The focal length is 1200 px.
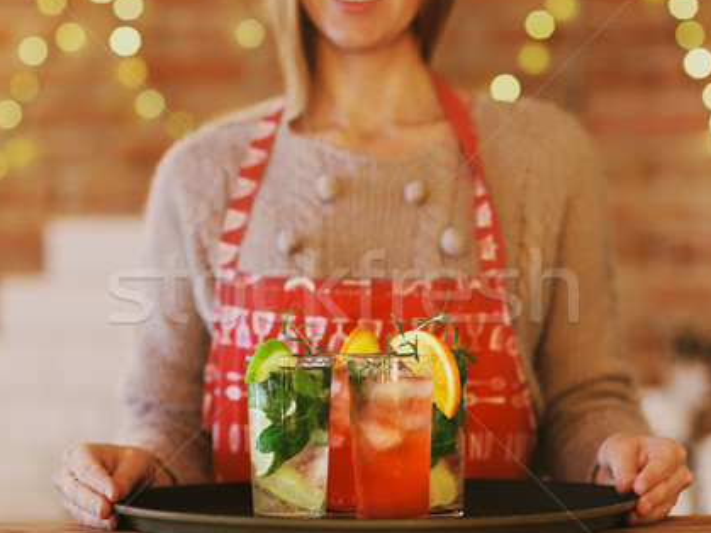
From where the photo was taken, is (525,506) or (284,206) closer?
(525,506)

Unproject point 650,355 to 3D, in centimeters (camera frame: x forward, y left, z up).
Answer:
(277, -68, -20)

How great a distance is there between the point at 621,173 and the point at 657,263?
22 centimetres

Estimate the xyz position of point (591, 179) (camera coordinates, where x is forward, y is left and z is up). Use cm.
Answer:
(144, -28, 10)

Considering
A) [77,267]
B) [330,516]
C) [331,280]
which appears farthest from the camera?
[77,267]

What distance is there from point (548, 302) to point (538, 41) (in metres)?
1.62

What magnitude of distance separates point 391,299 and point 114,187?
5.82 ft

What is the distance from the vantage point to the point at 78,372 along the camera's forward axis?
2.71m

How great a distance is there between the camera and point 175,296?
4.57 ft

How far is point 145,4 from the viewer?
2925 millimetres

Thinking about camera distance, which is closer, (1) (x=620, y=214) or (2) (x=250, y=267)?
(2) (x=250, y=267)

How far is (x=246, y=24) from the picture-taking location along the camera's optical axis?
2.91 m

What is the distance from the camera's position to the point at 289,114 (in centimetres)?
147

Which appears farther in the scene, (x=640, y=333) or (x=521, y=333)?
(x=640, y=333)

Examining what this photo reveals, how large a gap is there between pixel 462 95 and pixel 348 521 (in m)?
0.81

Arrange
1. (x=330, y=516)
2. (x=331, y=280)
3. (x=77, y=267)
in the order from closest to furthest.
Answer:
(x=330, y=516), (x=331, y=280), (x=77, y=267)

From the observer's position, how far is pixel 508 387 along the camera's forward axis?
132cm

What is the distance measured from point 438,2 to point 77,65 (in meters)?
1.67

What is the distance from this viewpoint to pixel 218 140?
1.47m

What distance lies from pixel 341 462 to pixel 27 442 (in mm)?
1832

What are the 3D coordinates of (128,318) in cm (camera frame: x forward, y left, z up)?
(271, 51, -12)

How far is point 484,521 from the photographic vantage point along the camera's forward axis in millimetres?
823

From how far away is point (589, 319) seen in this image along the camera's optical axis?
1371 millimetres
